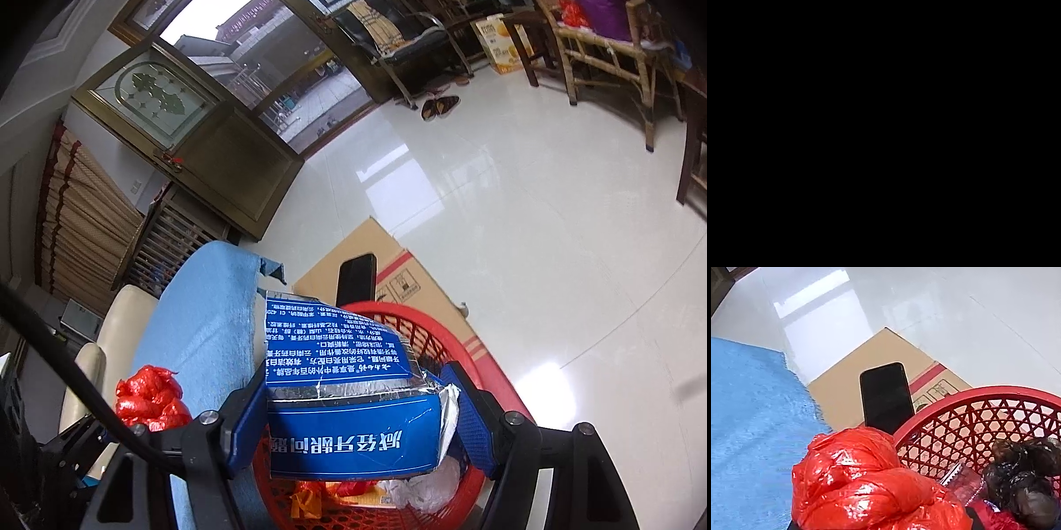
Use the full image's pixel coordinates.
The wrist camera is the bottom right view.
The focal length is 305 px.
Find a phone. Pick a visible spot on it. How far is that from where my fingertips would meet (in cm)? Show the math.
Where the fingertips would meet: at (881, 514), depth: about 13.1 cm
Phone: at (886, 395), depth: about 45.3 cm
Ahead = object depth - fingertip depth = 45.3 - 13.1 = 32.2 cm
Right of the fingertips: about 0.6 cm
Down from the fingertips: about -9.4 cm
Distance = sqrt(ahead^2 + right^2 + down^2) = sqrt(32.2^2 + 0.6^2 + (-9.4)^2) = 33.5 cm
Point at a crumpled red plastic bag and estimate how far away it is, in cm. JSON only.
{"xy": [883, 521], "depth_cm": 8.9}
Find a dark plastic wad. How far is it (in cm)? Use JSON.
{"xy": [1024, 479], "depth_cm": 25.4}
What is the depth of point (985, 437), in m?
0.313
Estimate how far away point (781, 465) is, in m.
0.228
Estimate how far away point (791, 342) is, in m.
1.352
